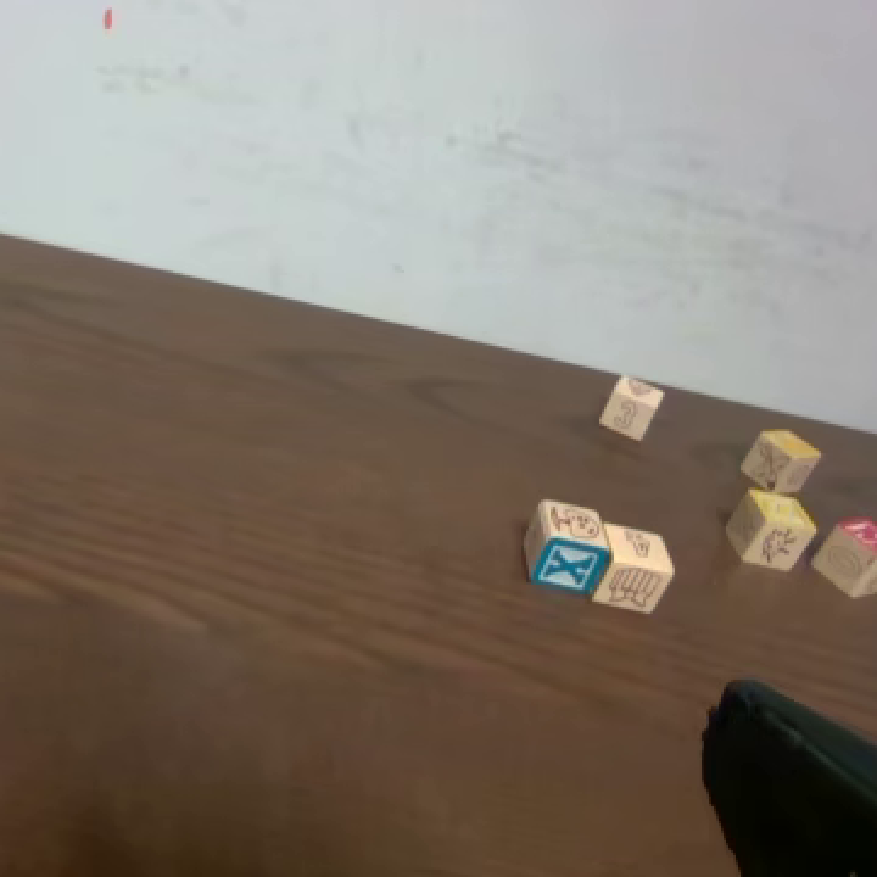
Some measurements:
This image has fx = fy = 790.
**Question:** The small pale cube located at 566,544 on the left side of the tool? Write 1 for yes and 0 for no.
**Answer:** 0

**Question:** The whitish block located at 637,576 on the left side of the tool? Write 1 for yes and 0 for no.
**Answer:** 0

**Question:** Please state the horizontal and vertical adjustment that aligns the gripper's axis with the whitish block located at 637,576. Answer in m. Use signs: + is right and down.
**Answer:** 0.143, 0.149

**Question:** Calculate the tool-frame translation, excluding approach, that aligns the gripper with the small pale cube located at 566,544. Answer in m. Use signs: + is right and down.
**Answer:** 0.110, 0.136

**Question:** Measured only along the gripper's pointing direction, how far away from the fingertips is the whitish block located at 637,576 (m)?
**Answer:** 0.236

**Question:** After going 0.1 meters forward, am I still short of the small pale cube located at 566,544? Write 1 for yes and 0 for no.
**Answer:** 1

